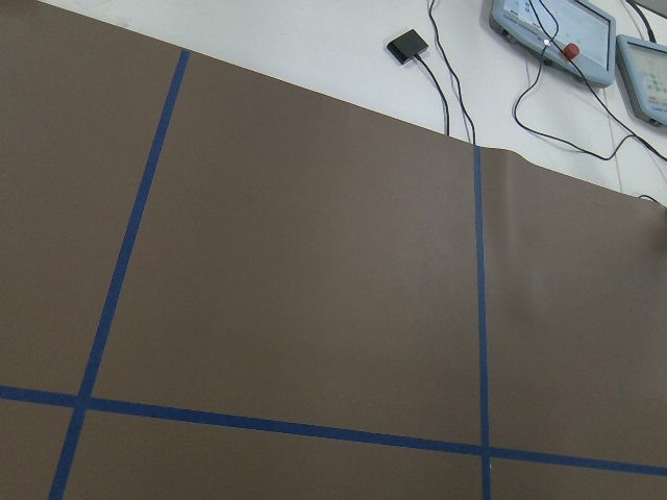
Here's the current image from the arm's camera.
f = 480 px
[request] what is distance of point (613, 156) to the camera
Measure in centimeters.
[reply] approx. 94.2 cm
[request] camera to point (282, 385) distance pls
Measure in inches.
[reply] approx. 18.7 in
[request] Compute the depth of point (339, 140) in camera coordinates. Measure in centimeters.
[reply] approx. 59.5 cm
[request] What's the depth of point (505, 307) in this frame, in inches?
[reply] approx. 23.5 in
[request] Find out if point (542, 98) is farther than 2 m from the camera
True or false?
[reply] false
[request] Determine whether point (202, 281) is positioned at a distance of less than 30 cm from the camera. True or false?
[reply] false
